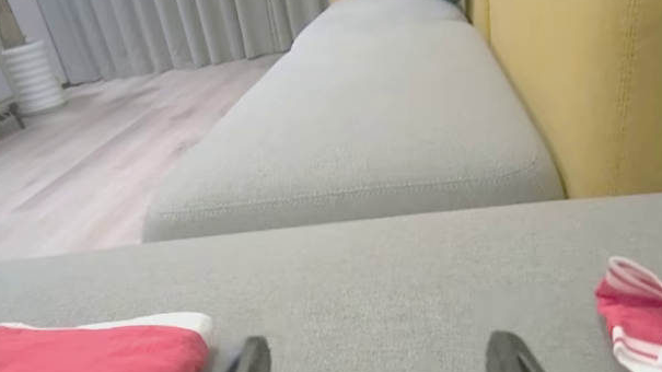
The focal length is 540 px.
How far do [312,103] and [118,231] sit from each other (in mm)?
903

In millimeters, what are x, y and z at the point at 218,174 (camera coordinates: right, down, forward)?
(-150, -13, 758)

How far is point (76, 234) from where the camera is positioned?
162.1 cm

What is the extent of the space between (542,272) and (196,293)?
256 mm

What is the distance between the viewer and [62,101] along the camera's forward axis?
3575mm

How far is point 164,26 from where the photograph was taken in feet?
13.121

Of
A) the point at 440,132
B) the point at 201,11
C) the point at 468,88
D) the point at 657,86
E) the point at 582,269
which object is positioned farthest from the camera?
the point at 201,11

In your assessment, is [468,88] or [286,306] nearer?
[286,306]

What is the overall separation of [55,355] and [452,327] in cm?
22.7

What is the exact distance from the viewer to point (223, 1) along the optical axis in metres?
3.884

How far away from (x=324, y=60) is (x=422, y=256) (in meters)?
0.947

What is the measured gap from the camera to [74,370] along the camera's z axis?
0.277 metres

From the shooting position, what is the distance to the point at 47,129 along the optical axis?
3042 mm

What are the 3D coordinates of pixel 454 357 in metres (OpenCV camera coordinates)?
(0.070, 0.095, 0.288)

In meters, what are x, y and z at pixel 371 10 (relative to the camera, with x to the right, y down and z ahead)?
(0.144, -0.585, 2.008)

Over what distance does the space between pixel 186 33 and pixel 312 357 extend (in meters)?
3.953

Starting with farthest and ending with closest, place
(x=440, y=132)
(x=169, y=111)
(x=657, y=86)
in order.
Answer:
(x=169, y=111), (x=440, y=132), (x=657, y=86)

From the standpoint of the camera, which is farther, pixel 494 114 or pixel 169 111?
pixel 169 111

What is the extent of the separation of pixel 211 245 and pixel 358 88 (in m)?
0.549

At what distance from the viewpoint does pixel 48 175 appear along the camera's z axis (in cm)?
222.7

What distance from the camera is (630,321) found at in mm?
266

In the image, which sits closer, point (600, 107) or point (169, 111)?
point (600, 107)

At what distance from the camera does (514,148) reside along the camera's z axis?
2.297 ft
